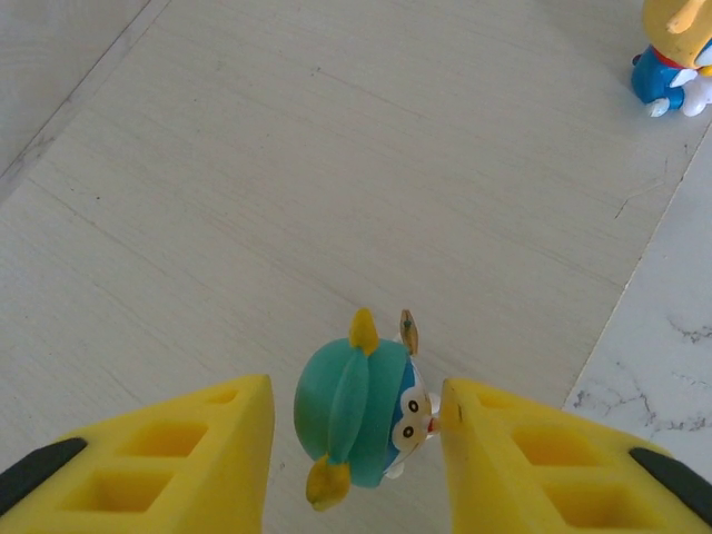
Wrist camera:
1. Reading the image from right to left, which do you come to first, the teal toy @ [358, 414] or the orange toy @ [671, 50]?
The orange toy
2. After rotating the photo 90 degrees clockwise, is the orange toy @ [671, 50] higher or lower than the teal toy @ [358, 414]?
Lower
